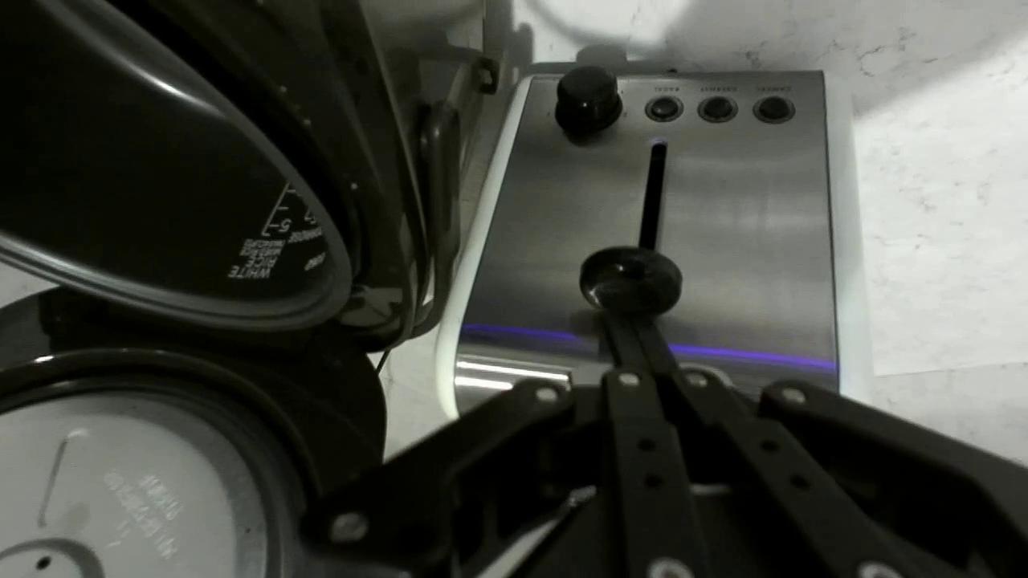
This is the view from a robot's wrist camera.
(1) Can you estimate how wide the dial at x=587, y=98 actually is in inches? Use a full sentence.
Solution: The width across the dial at x=587, y=98 works out to 1.1 inches.
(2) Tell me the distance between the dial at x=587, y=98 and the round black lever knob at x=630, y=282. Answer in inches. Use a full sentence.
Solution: The real-world distance between the dial at x=587, y=98 and the round black lever knob at x=630, y=282 is approximately 4.1 inches.
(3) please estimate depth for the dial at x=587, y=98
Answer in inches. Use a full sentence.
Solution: Relative to the camera, the dial at x=587, y=98 sits at a depth of 10.0 inches.
